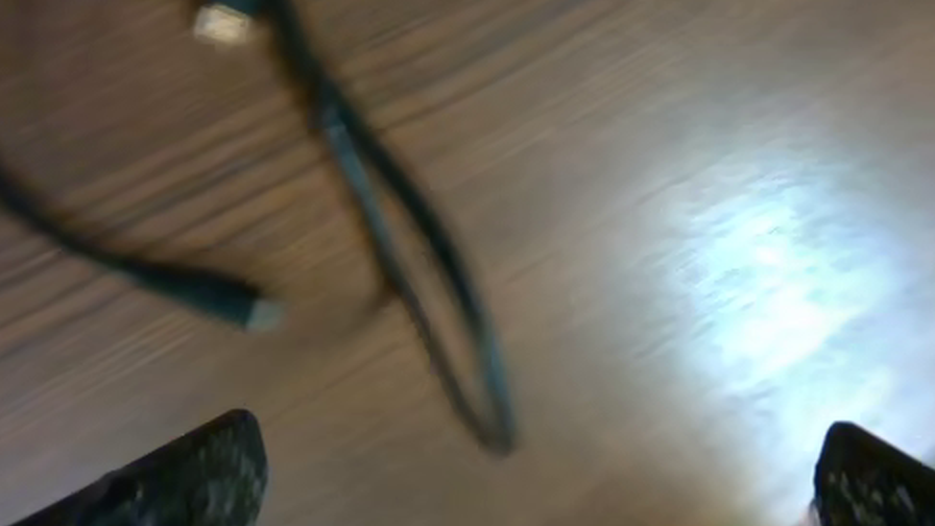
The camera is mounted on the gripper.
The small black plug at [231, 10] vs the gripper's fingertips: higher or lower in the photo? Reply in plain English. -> The small black plug at [231, 10] is higher in the photo.
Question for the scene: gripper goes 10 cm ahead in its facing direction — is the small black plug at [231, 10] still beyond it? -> Yes
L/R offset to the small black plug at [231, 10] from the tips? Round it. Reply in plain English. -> The off-center distance of the small black plug at [231, 10] from the gripper centerline is 10 cm left.
